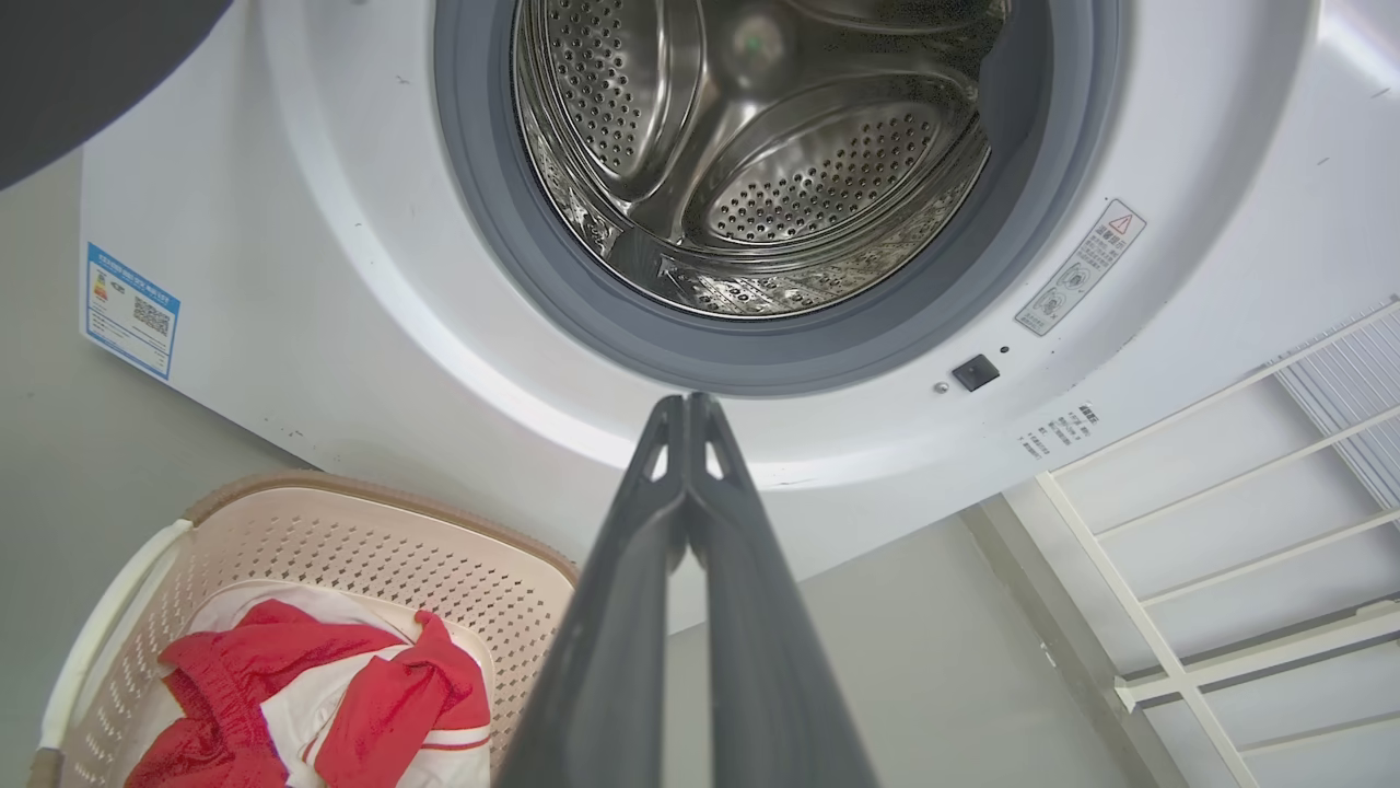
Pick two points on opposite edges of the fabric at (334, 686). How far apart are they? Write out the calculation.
Physical span ≈ 20.2 cm
Endpoints: (165, 686), (485, 686)
Span in the image = 485 - 165 = 320 px
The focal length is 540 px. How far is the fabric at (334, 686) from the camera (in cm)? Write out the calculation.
Distance from the camera = focal length · physical span / span in the image = 540 · 20.2 / 320 = 34.1 cm
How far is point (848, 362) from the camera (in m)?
0.36
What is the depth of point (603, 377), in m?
0.39
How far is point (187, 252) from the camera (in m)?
0.34
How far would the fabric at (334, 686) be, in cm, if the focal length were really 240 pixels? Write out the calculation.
Distance from the camera = focal length · physical span / span in the image = 240 · 20.2 / 320 = 15.2 cm
